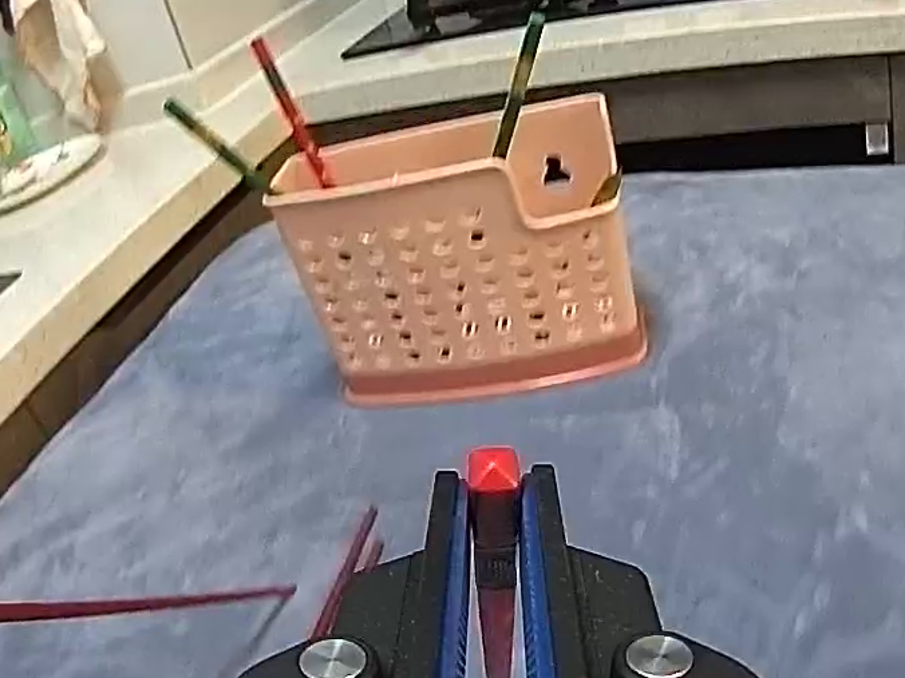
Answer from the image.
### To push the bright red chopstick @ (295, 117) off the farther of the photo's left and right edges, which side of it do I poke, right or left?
Left.

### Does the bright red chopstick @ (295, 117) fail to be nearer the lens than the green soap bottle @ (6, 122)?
No.

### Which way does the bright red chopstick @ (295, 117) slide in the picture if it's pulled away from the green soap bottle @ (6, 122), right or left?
Right.

